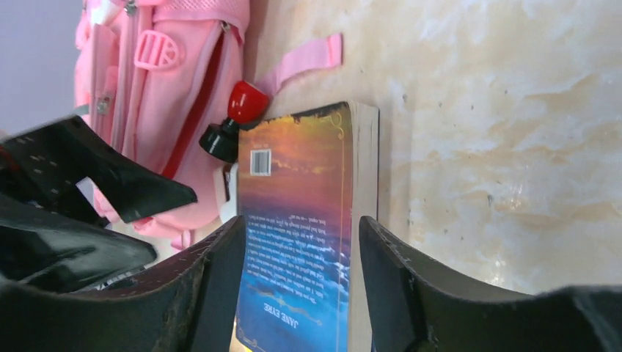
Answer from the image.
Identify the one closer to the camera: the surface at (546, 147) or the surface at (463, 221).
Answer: surface at (546, 147)
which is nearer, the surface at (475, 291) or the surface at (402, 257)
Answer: surface at (475, 291)
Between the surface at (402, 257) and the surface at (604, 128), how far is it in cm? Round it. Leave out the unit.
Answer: 12
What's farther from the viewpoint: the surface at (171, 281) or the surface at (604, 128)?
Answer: surface at (604, 128)
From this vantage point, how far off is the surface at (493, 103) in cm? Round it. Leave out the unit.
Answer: 17
